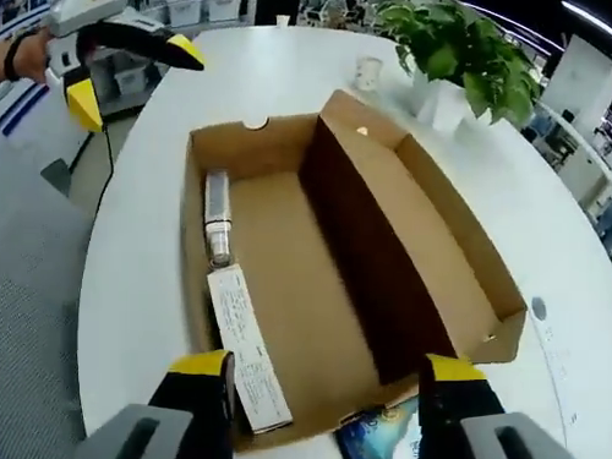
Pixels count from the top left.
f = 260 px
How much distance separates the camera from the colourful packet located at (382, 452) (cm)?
11.9 cm
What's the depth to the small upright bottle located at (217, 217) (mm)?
256 mm
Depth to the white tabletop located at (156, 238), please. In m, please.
0.265 m
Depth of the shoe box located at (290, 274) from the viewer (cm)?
25.5 cm
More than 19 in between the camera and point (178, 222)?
Nope
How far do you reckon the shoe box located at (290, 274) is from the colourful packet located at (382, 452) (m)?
0.183 m
